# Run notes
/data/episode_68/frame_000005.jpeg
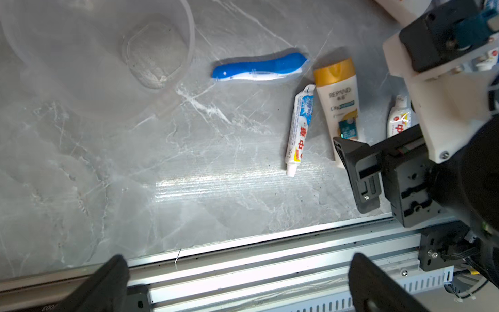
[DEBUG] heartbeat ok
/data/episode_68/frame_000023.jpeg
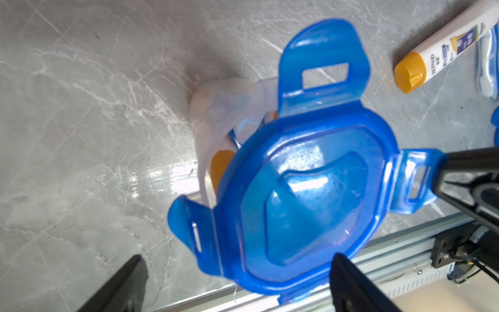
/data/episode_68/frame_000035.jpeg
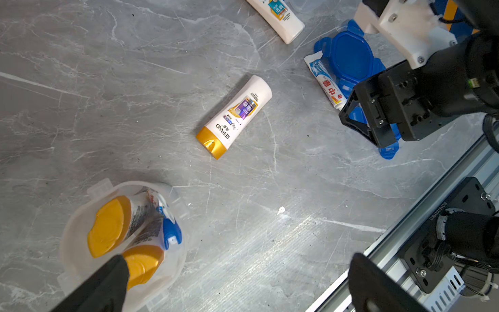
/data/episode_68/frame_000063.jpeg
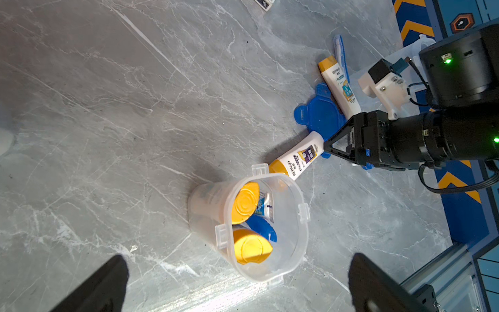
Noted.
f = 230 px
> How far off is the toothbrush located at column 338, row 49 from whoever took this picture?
The toothbrush located at column 338, row 49 has a depth from the camera of 46.7 cm.
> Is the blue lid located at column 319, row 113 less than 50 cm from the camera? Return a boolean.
True
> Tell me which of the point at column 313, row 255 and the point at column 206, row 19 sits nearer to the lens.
Between the point at column 206, row 19 and the point at column 313, row 255, the nearer to the camera turns out to be the point at column 206, row 19.
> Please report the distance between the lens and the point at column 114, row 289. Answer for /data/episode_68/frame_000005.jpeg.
The point at column 114, row 289 has a depth from the camera of 8.5 cm.
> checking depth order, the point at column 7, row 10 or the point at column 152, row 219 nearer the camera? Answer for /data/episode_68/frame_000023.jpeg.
The nearer to the camera, of the point at column 7, row 10 and the point at column 152, row 219, is the point at column 7, row 10.
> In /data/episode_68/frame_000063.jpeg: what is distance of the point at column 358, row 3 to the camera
The camera is separated from the point at column 358, row 3 by 54.7 cm.
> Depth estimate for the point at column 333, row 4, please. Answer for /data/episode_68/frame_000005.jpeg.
The range from the camera to the point at column 333, row 4 is 24.9 cm.
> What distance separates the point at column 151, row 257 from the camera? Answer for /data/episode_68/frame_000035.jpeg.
Measured from the camera, the point at column 151, row 257 is 17.6 cm away.
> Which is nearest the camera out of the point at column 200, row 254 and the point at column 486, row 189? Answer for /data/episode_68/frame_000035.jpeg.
Looking at the point at column 200, row 254 and the point at column 486, row 189, the camera sits closer to the point at column 200, row 254.
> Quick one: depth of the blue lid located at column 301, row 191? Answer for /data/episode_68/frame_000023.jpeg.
Along the camera's viewing axis, the blue lid located at column 301, row 191 is 8.8 cm out.
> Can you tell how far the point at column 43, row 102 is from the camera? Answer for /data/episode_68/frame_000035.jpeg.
The distance from the camera to the point at column 43, row 102 is 26.6 cm.
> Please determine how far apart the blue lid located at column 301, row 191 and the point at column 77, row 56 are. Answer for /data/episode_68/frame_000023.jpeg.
A string stretched from the blue lid located at column 301, row 191 to the point at column 77, row 56 would measure 19.4 cm.
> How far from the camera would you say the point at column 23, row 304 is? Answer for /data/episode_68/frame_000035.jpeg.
The z-distance from the camera to the point at column 23, row 304 is 25.0 cm.
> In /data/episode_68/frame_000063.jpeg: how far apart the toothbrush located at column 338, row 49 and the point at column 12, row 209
The toothbrush located at column 338, row 49 and the point at column 12, row 209 sit about 54.6 cm from each other.
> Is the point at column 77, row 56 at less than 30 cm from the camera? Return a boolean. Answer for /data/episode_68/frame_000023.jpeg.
True
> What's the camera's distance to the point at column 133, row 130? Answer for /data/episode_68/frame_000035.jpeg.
The distance between the camera and the point at column 133, row 130 comes out to 29.0 cm.
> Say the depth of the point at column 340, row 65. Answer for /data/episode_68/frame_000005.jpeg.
Along the camera's viewing axis, the point at column 340, row 65 is 24.7 cm out.
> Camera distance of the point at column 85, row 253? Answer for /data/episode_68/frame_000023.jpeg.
Seen from the camera, the point at column 85, row 253 lies at a depth of 23.3 cm.
